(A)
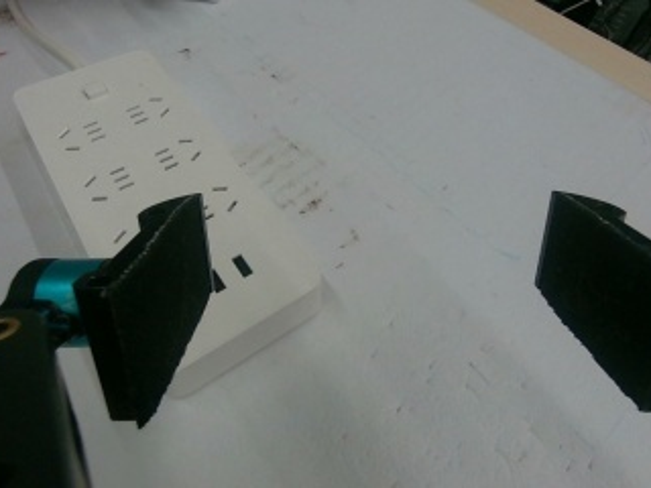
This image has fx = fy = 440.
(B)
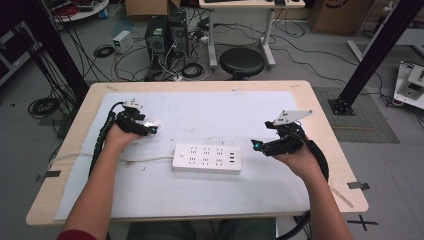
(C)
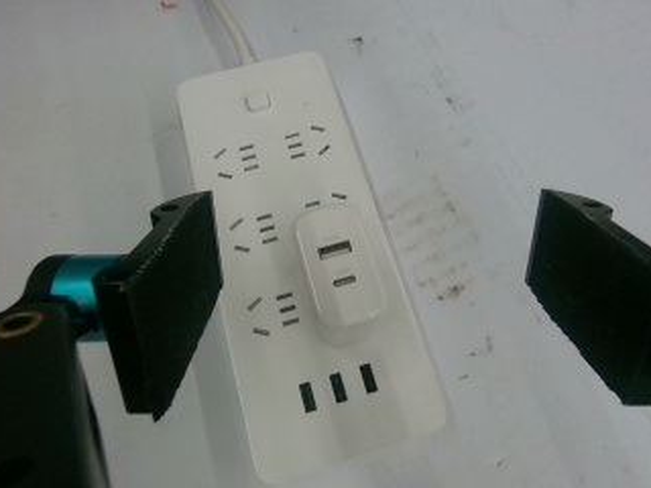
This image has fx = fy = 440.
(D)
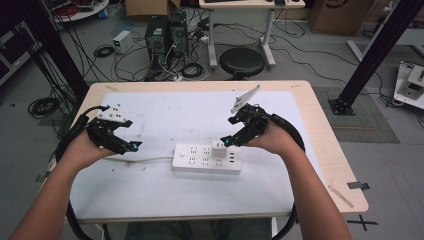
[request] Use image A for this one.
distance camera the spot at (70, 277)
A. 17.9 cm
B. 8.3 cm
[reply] B
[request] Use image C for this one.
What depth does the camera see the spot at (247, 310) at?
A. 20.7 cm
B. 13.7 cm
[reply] A
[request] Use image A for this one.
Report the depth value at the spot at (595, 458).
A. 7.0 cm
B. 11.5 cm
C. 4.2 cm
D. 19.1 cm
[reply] D
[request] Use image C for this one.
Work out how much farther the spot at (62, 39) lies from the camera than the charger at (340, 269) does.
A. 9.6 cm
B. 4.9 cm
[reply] A
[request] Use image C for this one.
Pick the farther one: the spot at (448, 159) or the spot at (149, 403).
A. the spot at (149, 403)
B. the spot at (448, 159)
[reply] B
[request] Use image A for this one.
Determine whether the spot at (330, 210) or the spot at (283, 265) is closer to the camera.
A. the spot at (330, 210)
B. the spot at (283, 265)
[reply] B
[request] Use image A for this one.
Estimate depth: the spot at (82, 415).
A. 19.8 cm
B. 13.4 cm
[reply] A
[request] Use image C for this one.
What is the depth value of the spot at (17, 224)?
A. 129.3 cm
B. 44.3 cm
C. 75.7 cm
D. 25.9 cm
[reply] D
